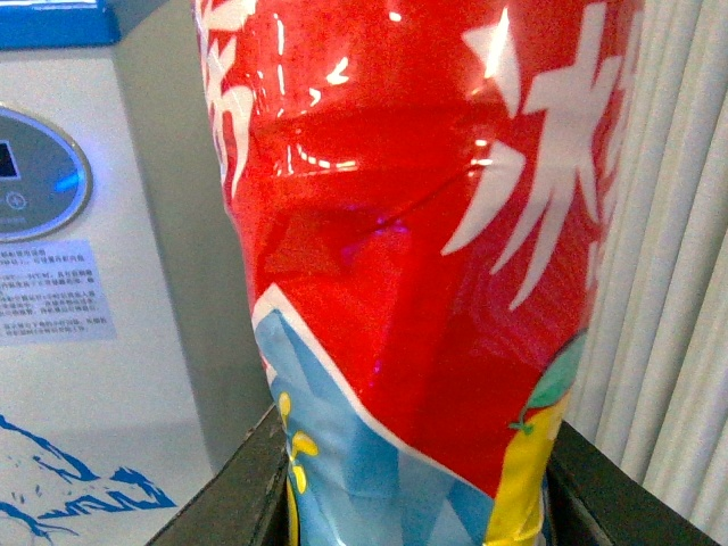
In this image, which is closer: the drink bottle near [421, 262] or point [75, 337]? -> The drink bottle near [421, 262].
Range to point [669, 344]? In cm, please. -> 41.9cm.
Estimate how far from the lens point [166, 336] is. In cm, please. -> 31.8cm.
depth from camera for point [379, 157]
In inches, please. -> 2.3in.
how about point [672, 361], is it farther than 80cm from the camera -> No.
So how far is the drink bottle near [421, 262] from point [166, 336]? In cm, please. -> 30.1cm.
